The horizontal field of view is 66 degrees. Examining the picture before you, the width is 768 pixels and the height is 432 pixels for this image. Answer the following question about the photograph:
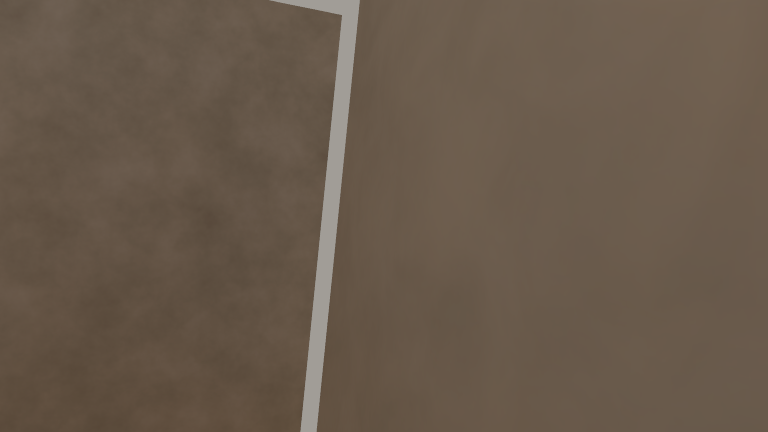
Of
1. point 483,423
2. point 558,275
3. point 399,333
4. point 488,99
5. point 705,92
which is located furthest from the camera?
point 399,333

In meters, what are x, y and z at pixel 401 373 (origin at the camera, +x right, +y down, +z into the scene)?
(0.041, 0.371, 1.403)

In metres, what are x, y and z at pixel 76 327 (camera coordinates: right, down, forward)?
(-1.209, 0.438, 2.341)

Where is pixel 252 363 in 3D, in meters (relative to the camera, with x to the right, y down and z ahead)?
(-0.565, 0.634, 2.560)

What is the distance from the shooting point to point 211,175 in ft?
8.116

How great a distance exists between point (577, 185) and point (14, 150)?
219.8cm

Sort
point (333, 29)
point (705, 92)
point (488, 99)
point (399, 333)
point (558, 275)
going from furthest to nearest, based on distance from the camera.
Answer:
point (333, 29), point (399, 333), point (488, 99), point (558, 275), point (705, 92)

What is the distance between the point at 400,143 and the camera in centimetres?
156.2

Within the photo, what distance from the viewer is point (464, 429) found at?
3.544 ft

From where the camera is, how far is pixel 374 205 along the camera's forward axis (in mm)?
1730

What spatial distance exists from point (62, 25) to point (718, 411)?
8.142 feet

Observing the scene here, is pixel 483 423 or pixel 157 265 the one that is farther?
pixel 157 265

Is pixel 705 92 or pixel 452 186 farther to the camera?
pixel 452 186

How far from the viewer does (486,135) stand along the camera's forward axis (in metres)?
1.104

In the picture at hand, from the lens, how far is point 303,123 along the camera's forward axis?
2583mm

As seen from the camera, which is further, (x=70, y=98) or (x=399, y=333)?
(x=70, y=98)

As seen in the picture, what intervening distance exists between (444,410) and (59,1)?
6.969ft

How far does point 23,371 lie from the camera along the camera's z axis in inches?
90.19

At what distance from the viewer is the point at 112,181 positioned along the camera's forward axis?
2.359m

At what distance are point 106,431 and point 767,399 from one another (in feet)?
8.078

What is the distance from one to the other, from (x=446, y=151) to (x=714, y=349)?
0.756m

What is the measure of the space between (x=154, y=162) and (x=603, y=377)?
2.090 metres

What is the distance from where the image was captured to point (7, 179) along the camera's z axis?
2.246m
